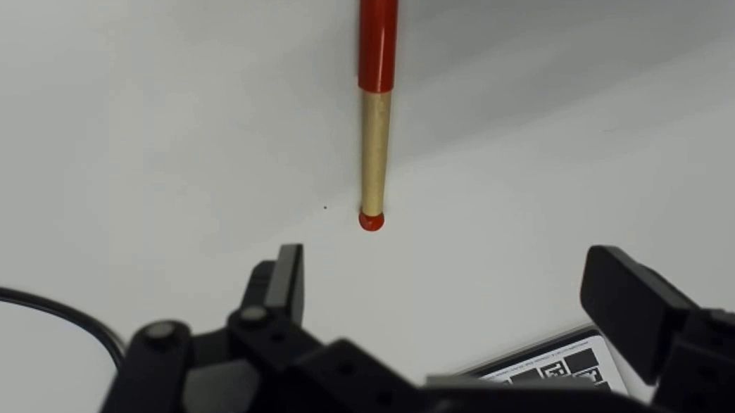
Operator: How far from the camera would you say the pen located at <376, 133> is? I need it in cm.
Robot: 25.4 centimeters
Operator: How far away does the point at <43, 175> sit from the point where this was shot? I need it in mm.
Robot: 260 millimeters
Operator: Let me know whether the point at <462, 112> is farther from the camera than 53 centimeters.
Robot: no
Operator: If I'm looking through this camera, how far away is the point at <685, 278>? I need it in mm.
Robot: 343 millimeters
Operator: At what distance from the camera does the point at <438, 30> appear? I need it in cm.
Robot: 23.6 centimeters
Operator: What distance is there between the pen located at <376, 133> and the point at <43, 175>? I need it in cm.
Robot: 17.3 centimeters
